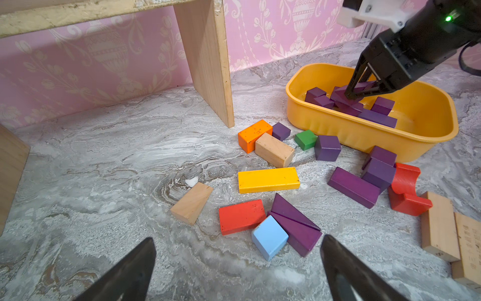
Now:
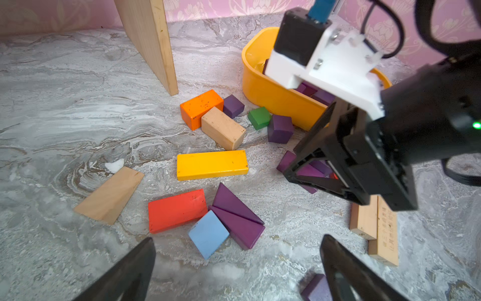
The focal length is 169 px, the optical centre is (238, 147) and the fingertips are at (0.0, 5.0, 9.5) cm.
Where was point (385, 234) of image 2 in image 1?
[473, 255]
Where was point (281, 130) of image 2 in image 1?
[328, 149]
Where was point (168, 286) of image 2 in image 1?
[237, 280]
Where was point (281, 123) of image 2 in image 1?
[328, 142]
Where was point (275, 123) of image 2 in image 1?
[321, 142]
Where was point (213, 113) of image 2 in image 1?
[264, 137]
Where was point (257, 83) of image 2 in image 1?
[301, 111]
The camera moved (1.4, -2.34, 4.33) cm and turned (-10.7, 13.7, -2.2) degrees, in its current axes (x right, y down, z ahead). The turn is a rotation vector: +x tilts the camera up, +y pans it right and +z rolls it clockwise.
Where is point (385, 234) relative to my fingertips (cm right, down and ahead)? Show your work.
In image 1: (473, 255)
Lens distortion: small
Corrected for the turn = (473, 255) rotated by (10.7, -13.7, 2.2) degrees = (368, 203)
Parallax in y = 203 − 234 = -31 px
Pixels from centre = 203 − 147 = 56 px
Depth = (focal length × move down − pixels from centre × move ahead) ÷ parallax = (169 × (-2.34) − 56 × 4.33) ÷ (-31) = (-395.46 − 242.48) ÷ (-31) = -637.94 ÷ (-31) = 20.6 cm
Right of the camera ≈ 18.0 cm
Down from the camera ≈ 9.9 cm
From the fingertips = (right, down, depth) − fingertips = (18.0, 9.9, 20.6) − (0.0, 5.0, 9.5) = (18.0, 4.9, 11.1) cm
Between the fingers? no
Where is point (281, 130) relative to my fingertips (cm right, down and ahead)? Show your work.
In image 1: (328, 149)
Lens distortion: small, but non-square pixels can throw off triangulation
Depth ≈ 24.6 cm
Right of the camera ≈ 6.2 cm
Down from the camera ≈ -2.3 cm
From the fingertips = (right, down, depth) − fingertips = (6.2, -2.3, 24.6) − (0.0, 5.0, 9.5) = (6.2, -7.3, 15.1) cm
Between the fingers? no
